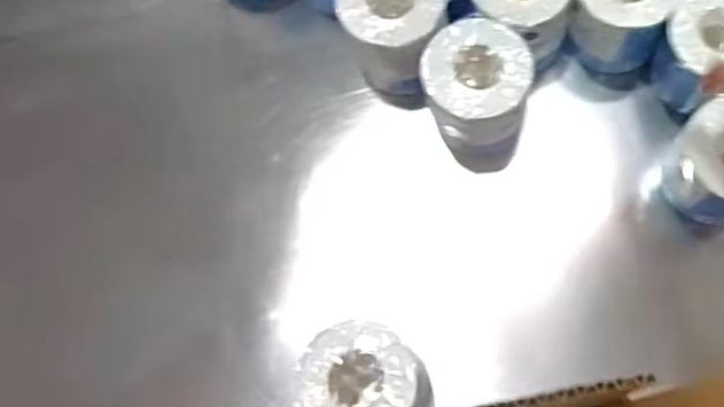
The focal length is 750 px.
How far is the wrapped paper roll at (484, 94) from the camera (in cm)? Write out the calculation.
Endpoints: (477, 16), (477, 173)
Actual span ≈ 15.2 cm
Apparent span = 173 - 16 = 157 px
Distance = focal length × actual span / apparent span = 750 × 15.2 / 157 = 72.6 cm
